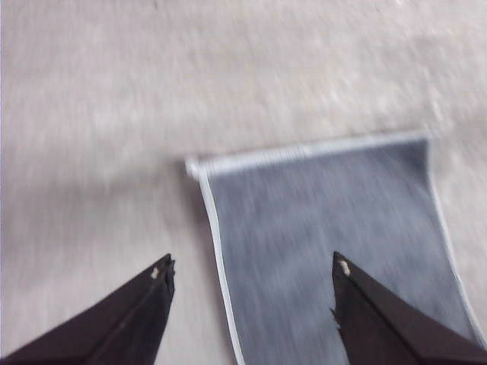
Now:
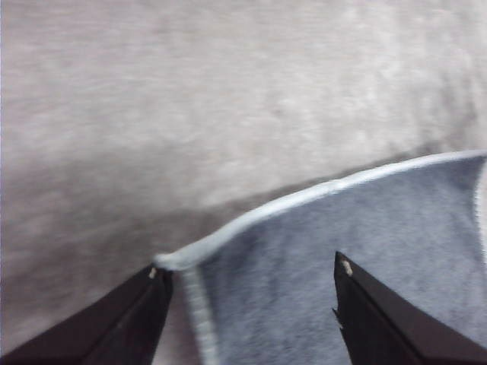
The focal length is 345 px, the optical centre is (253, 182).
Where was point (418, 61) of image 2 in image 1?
[375, 72]
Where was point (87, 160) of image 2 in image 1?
[151, 124]
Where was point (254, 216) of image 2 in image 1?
[242, 163]
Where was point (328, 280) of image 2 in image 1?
[296, 210]
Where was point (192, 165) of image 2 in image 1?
[207, 131]
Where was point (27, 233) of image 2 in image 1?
[122, 158]
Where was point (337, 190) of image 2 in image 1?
[305, 154]
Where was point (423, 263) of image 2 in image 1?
[376, 211]
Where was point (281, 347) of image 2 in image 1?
[262, 243]
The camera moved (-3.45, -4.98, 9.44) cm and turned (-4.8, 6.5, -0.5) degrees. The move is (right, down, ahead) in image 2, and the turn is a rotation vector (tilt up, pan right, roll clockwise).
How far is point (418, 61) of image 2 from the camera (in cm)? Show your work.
Same point in image 1: (375, 72)
Lens distortion: small
Without the rotation = (375, 72) rotated by (4.8, -6.5, 0.5) degrees = (336, 44)
Disparity in x = 336 - 418 = -82 px
Pixels from centre = 336 - 253 = 83 px
Depth = (focal length * move right - pixels from centre * move ahead) / disparity = (345 * (-3.45) - 83 * 9.44) / (-82) = (-1190.25 - 783.52) / (-82) = -1973.77 / (-82) = 24.1 cm
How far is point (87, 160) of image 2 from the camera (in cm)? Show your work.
Same point in image 1: (151, 124)
Lens distortion: small
Without the rotation = (151, 124) rotated by (4.8, -6.5, 0.5) degrees = (105, 90)
Disparity in y = 90 - 160 = -70 px
Pixels from centre = 90 - 182 = -92 px
Depth = (focal length * move down - pixels from centre * move ahead) / disparity = (345 * (-4.98) - (-92) * 9.44) / (-70) = (-1718.1 - (-868.48)) / (-70) = -849.62 / (-70) = 12.1 cm
